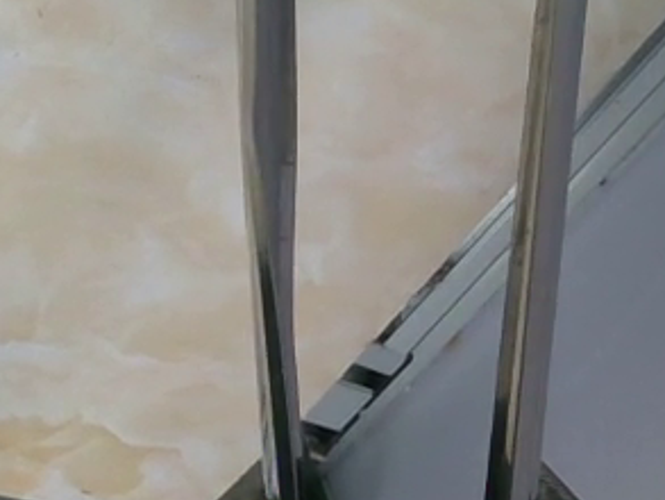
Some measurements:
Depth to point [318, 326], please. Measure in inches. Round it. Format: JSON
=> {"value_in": 11}
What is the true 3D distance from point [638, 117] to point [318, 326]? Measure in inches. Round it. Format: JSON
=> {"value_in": 5}
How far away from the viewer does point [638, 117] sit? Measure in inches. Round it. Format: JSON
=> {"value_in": 13}
